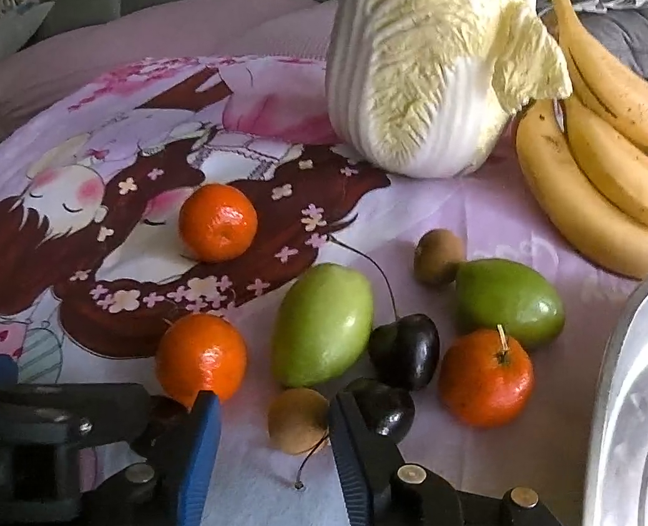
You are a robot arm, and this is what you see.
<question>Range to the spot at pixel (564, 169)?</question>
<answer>18.0 centimeters</answer>
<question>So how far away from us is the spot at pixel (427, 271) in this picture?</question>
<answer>17.3 centimeters</answer>
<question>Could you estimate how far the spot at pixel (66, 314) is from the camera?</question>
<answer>17.5 centimeters</answer>
